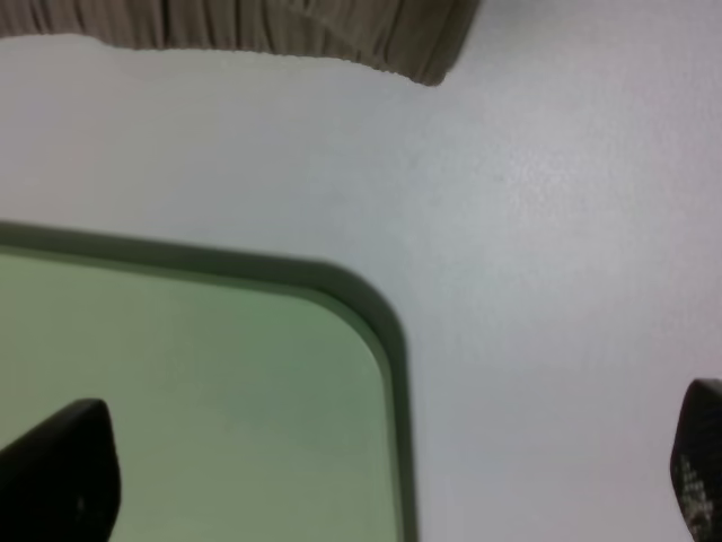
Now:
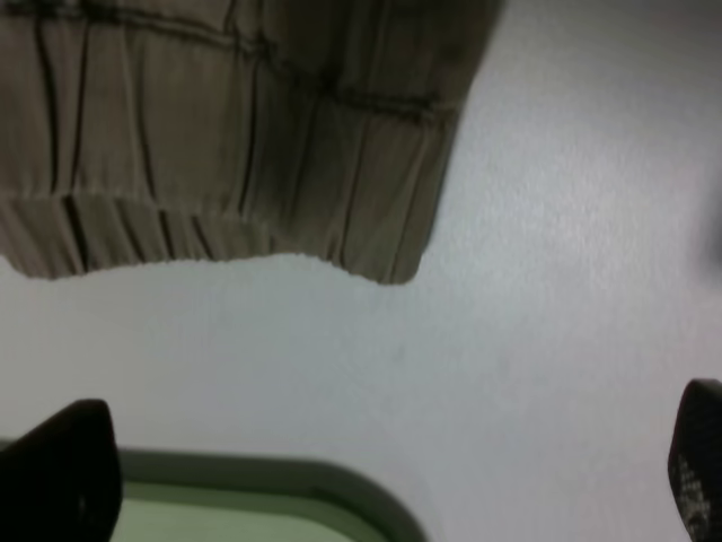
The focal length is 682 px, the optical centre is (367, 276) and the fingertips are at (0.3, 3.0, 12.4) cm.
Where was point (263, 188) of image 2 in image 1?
out of view
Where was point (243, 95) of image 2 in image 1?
out of view
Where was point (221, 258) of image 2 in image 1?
[280, 51]
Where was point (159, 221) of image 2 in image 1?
[234, 7]
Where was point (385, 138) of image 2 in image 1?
out of view
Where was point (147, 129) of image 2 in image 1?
out of view
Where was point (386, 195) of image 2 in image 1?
out of view
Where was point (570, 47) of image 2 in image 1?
out of view
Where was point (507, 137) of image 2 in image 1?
out of view
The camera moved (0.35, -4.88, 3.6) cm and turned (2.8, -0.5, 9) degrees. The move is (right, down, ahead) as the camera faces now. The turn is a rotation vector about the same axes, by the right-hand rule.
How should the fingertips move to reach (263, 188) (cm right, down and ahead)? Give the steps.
In image 1: out of view, so can't triangulate
Depth ~ 15.6 cm
Right of the camera = (x - centre x) * depth / focal length = (263 - 367) * 15.6 / 682 = -2.4 cm
Down from the camera = (y - centre y) * depth / focal length = (188 - 276) * 15.6 / 682 = -2.0 cm
From the fingertips = (right, down, depth) - fingertips = (-2.4, -2.0, 15.6) - (0.3, 3.0, 12.4) = (-2.7, -5.0, 3.2) cm
Between the fingers? no
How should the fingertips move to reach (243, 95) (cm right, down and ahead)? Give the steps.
In image 1: out of view, so can't triangulate
Depth ~ 14.7 cm
Right of the camera = (x - centre x) * depth / focal length = (243 - 367) * 14.7 / 682 = -2.7 cm
Down from the camera = (y - centre y) * depth / focal length = (95 - 276) * 14.7 / 682 = -3.9 cm
From the fingertips = (right, down, depth) - fingertips = (-2.7, -3.9, 14.7) - (0.3, 3.0, 12.4) = (-3.0, -6.9, 2.3) cm
Between the fingers? no
